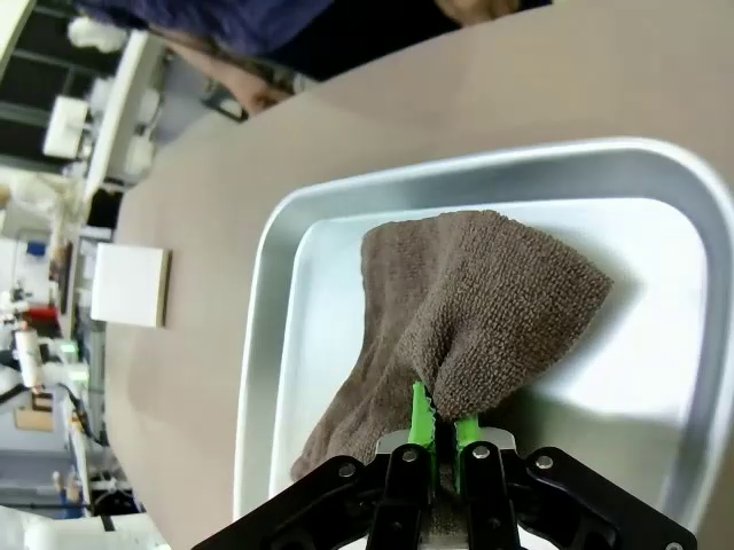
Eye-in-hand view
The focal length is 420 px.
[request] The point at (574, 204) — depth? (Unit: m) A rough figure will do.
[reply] 0.16 m
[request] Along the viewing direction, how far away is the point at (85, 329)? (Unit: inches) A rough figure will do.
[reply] 77 in
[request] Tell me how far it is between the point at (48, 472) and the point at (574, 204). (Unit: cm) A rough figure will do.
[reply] 564 cm
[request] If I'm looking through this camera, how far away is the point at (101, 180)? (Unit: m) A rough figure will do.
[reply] 1.34 m
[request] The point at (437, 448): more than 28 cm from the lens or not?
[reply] No
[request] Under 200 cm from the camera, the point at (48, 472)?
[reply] No
